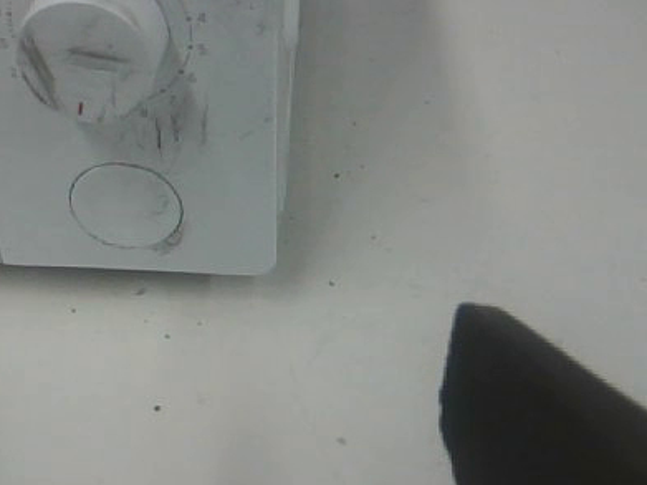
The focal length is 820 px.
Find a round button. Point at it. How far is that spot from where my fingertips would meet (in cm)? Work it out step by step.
Where the fingertips would meet: pixel (211, 366), depth ≈ 12.0 cm
Round button: pixel (123, 206), depth ≈ 25.8 cm
Ahead = object depth − fingertip depth = 25.8 − 12.0 = 13.8 cm
Right of the fingertips ≈ -2.7 cm
Down from the fingertips ≈ -1.4 cm
Distance = √(ahead² + right² + down²) = √(13.8² + (-2.7)² + (-1.4)²) = 14.1 cm
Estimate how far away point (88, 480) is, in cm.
23.6
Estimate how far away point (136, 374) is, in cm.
26.4
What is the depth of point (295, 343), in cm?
27.1
